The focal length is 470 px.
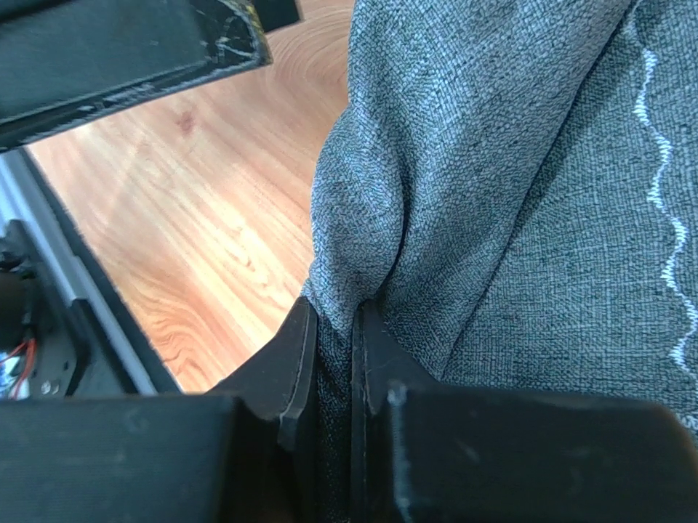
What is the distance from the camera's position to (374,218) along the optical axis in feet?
0.40

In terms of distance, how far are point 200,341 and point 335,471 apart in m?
0.15

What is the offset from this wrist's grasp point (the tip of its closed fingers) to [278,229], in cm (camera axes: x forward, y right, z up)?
(5.5, -2.5, 3.0)

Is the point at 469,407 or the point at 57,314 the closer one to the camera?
the point at 469,407

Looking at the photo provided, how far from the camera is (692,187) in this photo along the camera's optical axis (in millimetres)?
109

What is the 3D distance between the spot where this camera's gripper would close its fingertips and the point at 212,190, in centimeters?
12.1

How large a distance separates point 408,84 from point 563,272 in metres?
0.06

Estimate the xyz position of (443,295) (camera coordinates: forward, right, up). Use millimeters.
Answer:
(135, 27, -10)

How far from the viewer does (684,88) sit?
0.11 m

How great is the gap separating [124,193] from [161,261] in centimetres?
6.9

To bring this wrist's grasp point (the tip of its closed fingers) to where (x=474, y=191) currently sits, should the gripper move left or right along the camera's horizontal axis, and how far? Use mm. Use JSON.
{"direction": "right", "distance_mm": 37}

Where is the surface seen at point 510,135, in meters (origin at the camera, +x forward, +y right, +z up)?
(0.117, 0.040, 0.031)

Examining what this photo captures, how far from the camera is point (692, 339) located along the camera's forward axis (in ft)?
0.35

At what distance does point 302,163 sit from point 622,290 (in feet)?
0.42

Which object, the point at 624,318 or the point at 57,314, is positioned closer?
the point at 624,318

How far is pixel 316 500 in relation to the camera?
94 millimetres

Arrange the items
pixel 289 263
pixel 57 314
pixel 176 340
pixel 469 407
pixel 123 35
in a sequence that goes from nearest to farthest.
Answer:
pixel 469 407
pixel 123 35
pixel 289 263
pixel 176 340
pixel 57 314

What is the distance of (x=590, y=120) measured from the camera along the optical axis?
0.411ft

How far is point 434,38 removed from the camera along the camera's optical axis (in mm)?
115

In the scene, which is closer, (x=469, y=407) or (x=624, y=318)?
(x=469, y=407)

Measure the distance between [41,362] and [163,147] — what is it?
0.614 feet

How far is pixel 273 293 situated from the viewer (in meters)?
0.20

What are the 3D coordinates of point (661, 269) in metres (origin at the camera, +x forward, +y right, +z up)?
(0.111, 0.073, -0.002)

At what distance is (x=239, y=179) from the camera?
0.23m

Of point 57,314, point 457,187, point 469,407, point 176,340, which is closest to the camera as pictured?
point 469,407

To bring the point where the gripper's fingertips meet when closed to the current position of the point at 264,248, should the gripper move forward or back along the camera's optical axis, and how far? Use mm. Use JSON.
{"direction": "forward", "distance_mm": 60}

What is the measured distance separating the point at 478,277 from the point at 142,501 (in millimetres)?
116
